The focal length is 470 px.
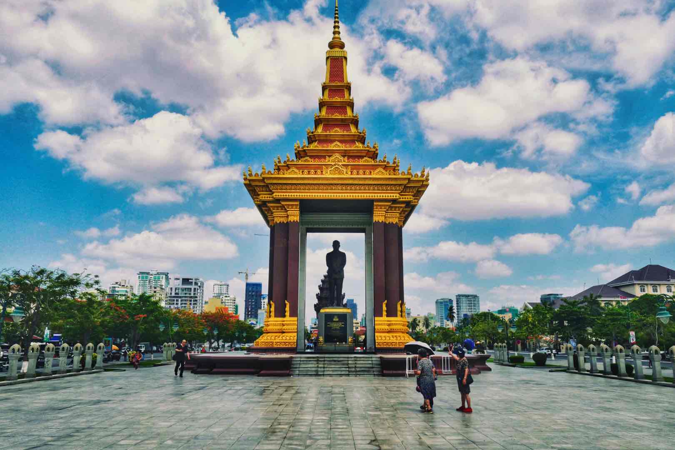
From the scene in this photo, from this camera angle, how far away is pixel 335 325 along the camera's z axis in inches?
1252

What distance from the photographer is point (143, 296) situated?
234 feet

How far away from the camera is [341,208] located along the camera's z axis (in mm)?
33656

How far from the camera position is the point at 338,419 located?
12258mm

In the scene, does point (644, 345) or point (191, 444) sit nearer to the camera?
point (191, 444)

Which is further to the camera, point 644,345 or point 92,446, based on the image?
point 644,345

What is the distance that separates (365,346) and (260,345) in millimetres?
7559

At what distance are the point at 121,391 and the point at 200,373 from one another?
7.85m

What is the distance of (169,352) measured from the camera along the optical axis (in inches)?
1655

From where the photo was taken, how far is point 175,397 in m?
16.4

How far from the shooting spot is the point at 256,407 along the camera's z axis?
14.2 metres

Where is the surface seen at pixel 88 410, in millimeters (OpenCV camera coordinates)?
(-7329, 5462, 13734)

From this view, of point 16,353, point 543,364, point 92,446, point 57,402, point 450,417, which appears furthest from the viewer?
point 543,364

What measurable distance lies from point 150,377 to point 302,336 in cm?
1018

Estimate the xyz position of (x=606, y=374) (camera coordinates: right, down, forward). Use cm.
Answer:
(1511, 840, 2620)

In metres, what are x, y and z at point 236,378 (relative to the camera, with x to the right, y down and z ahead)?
(-5.03, 7.69, 23.27)

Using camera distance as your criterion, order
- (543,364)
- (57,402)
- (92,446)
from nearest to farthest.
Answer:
(92,446) < (57,402) < (543,364)

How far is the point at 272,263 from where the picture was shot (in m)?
32.6

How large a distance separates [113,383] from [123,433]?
1280 centimetres

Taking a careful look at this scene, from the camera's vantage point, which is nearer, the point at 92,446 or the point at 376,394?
the point at 92,446

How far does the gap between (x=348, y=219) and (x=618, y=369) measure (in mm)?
19166

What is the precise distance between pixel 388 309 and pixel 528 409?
16800 mm

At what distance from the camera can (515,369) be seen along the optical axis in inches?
1320
